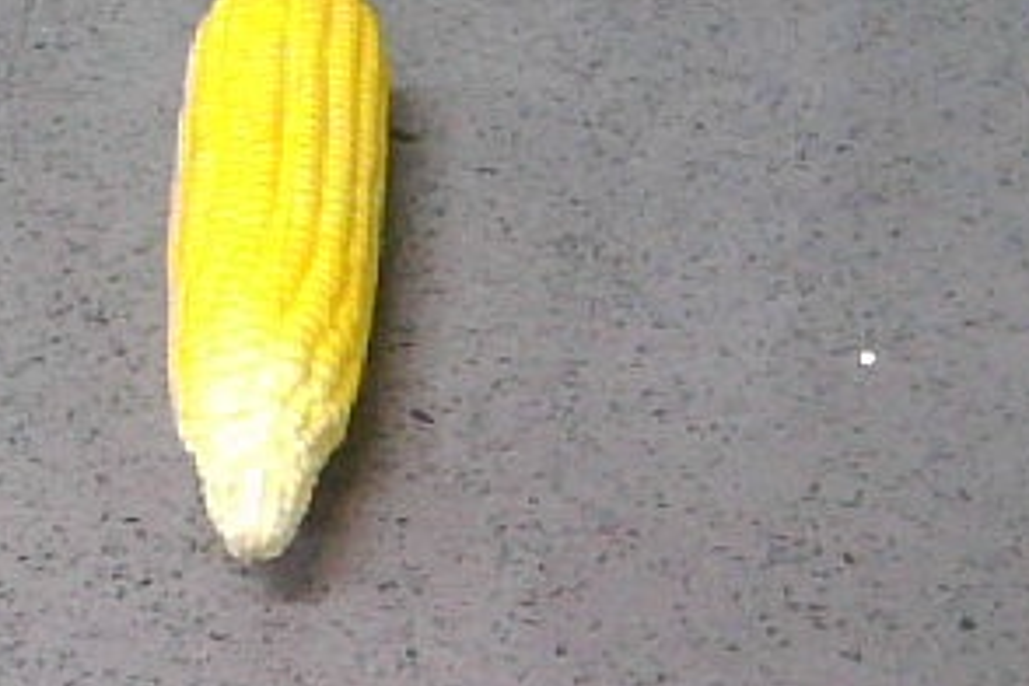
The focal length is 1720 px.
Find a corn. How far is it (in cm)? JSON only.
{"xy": [285, 120], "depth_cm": 39.5}
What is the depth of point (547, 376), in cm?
40.4
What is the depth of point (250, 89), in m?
0.40
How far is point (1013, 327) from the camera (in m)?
0.41
